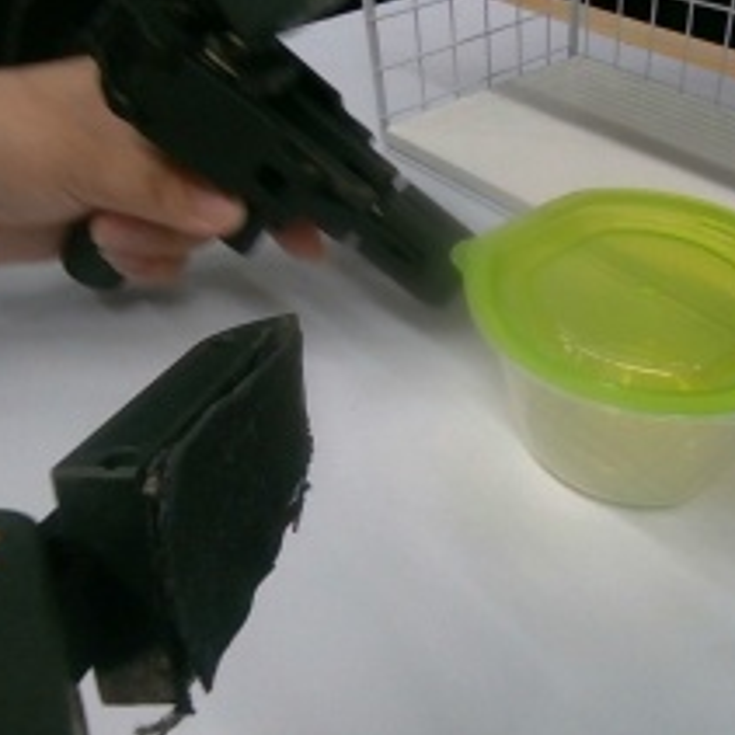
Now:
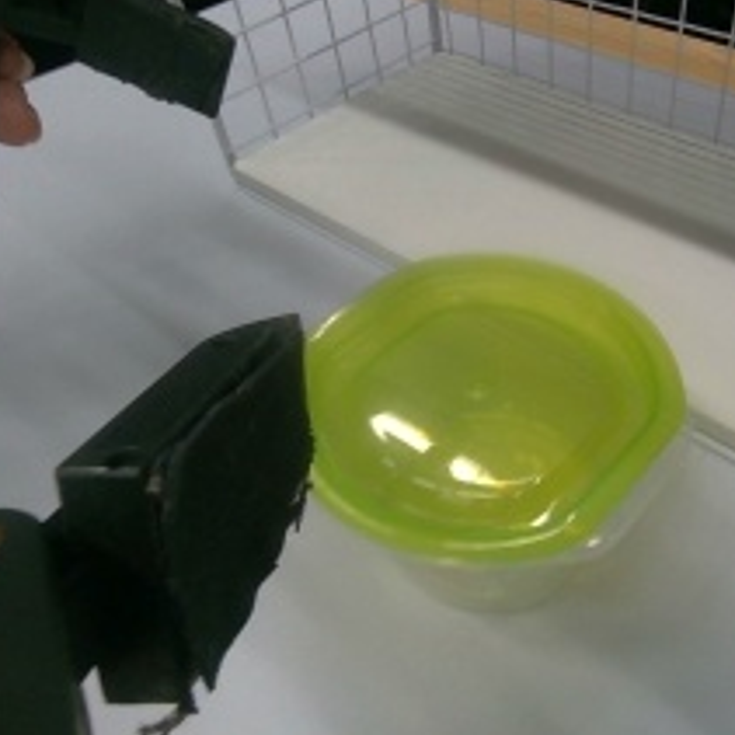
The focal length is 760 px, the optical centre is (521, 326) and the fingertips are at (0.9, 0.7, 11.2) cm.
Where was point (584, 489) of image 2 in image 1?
out of view
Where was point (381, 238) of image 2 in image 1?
[524, 195]
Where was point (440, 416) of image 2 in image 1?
[605, 310]
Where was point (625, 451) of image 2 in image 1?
out of view
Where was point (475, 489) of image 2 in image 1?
[637, 364]
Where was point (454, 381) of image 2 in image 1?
[616, 286]
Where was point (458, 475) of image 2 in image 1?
[621, 353]
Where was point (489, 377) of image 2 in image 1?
[650, 288]
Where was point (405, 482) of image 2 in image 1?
[577, 352]
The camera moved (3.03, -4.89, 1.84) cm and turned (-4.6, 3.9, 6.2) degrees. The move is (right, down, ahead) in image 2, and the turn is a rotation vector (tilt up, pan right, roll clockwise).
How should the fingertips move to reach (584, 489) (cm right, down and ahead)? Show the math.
In image 1: out of view, so can't triangulate
Depth ≈ 18.2 cm
Right of the camera = (x - centre x) * depth / focal length = (584 - 521) * 18.2 / 760 = 1.5 cm
Down from the camera = (y - centre y) * depth / focal length = (489 - 326) * 18.2 / 760 = 3.9 cm
Offset = (right, down, depth) - fingertips = (1.5, 3.9, 18.2) - (0.9, 0.7, 11.2) = (0.6, 3.2, 7.0) cm
Would the fingertips close on that exact spot? no
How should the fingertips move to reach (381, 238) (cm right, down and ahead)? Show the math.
In image 1: (524, 195)
Lens distortion: small
Corrected for the turn = (524, 195) rotated by (4.6, -3.9, -6.2) degrees = (454, 134)
Shift in y = 134 - 238 = -104 px
Pixels from centre = 134 - 326 = -192 px
Depth = (focal length * move down - pixels from centre * move ahead) / shift = (760 * (-4.89) - (-192) * 1.84) / (-104) = (-3716.4 - (-353.28)) / (-104) = -3363.12 / (-104) = 32.3 cm
Right of the camera = (x - centre x) * depth / focal length = (381 - 521) * 32.3 / 760 = -6.0 cm
Down from the camera = (y - centre y) * depth / focal length = (238 - 326) * 32.3 / 760 = -3.7 cm
Offset = (right, down, depth) - fingertips = (-6.0, -3.7, 32.3) - (0.9, 0.7, 11.2) = (-6.9, -4.4, 21.1) cm
Would the fingertips close on that exact spot? no
